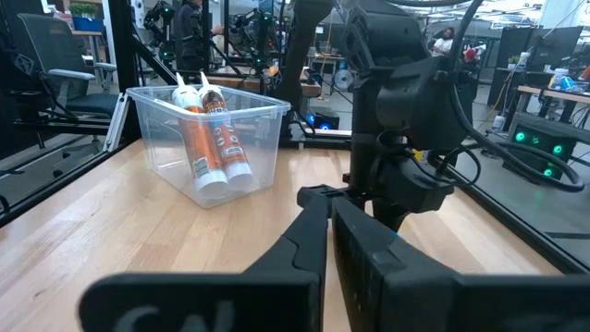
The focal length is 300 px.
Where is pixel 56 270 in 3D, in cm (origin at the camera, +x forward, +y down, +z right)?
(31.8, 11.3, -25.7)

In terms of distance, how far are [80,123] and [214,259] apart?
64.5 centimetres

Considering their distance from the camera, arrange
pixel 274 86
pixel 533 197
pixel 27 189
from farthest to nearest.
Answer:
pixel 533 197, pixel 274 86, pixel 27 189

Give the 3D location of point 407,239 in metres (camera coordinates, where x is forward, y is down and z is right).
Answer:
(0.417, 0.103, 0.157)

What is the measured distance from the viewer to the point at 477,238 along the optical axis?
0.437 meters

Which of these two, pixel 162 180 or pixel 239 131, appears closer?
pixel 239 131

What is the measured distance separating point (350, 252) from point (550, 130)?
2960 mm

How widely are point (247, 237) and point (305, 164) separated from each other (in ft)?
0.918

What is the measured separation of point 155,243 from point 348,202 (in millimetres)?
342

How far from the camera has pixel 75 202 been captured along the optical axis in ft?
1.472

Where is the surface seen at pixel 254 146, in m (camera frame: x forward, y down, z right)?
(0.476, -0.031, -0.064)

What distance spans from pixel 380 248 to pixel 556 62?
3.702 m

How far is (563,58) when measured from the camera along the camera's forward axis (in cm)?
269.5

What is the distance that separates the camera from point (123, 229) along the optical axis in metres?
0.393

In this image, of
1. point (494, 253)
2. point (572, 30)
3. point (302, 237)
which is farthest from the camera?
point (572, 30)

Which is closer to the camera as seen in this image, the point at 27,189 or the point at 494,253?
the point at 494,253

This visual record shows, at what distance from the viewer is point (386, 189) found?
0.321 metres

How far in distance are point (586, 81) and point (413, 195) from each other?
3.036m

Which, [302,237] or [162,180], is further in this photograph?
[162,180]

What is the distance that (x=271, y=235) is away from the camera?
15.97 inches

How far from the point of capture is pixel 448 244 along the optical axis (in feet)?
1.357

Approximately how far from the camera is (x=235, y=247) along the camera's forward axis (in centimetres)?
37.5

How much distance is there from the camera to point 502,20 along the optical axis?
11.460 ft
